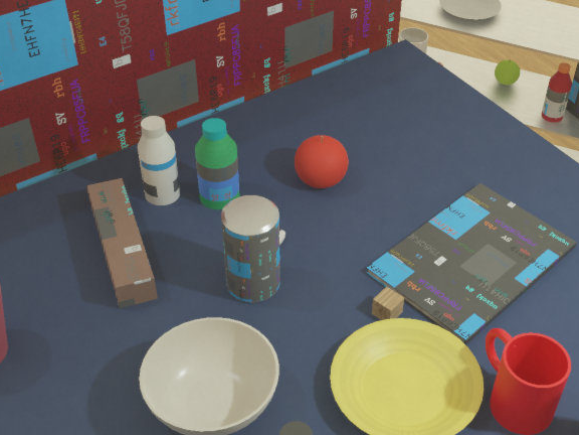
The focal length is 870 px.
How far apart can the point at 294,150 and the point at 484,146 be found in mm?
281

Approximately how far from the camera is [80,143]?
4.124ft

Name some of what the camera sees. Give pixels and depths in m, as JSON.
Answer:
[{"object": "cube", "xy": [387, 304], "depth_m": 1.016}, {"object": "bottle", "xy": [158, 162], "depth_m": 1.127}, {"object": "mug", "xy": [534, 367], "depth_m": 0.940}]

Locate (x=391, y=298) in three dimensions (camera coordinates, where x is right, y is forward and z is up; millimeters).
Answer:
(121, 1023, -96)

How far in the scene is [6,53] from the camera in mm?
1109

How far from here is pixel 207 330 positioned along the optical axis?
0.973 m

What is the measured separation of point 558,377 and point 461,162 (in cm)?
41.7

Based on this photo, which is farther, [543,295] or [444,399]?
[543,295]

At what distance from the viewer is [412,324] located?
1002 millimetres

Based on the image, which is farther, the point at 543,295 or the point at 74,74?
the point at 74,74

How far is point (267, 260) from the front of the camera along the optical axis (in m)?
1.008

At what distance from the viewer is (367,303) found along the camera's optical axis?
3.452 feet

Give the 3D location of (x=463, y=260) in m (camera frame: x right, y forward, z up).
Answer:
(0.221, 1.089, -0.054)

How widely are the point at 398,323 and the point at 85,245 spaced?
0.415 meters

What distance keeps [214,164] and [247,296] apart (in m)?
0.184

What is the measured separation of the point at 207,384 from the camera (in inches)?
37.96

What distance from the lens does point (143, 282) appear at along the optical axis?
3.385 feet

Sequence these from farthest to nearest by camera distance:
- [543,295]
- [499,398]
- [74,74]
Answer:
[74,74], [543,295], [499,398]
